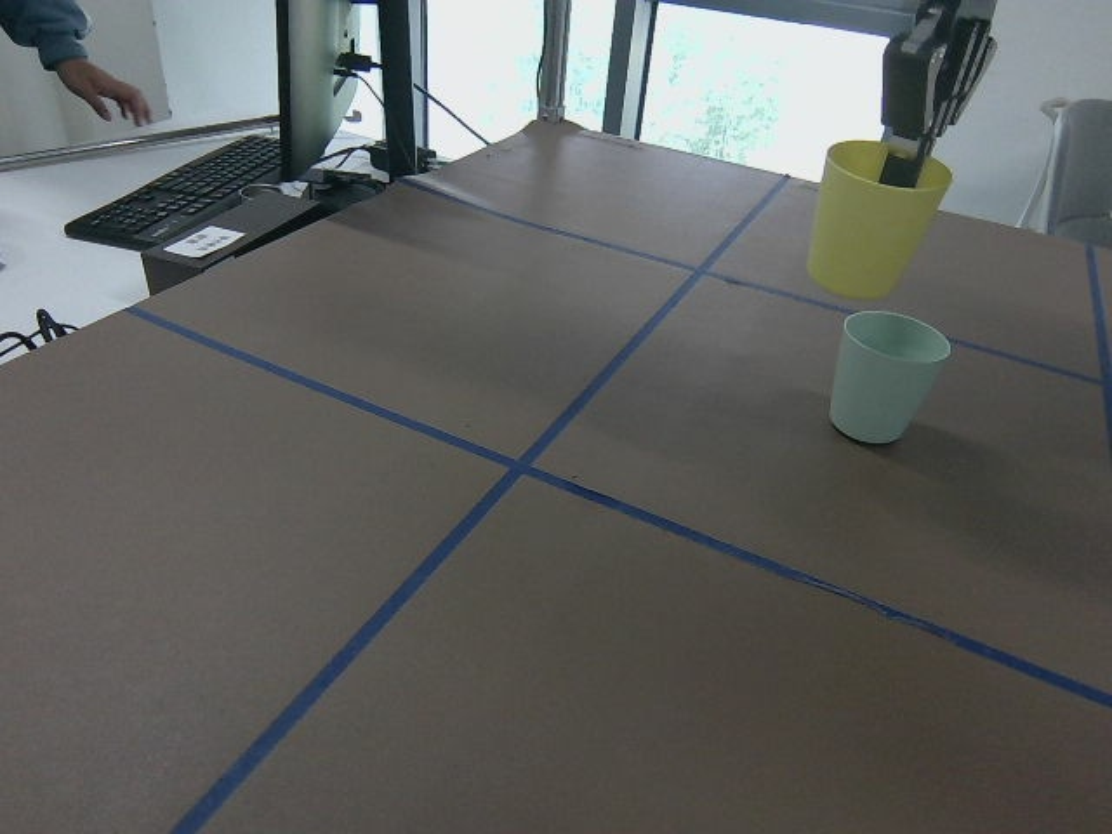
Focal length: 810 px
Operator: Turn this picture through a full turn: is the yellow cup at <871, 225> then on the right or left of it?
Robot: Right.
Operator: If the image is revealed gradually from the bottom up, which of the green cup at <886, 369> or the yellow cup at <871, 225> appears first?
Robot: The green cup.
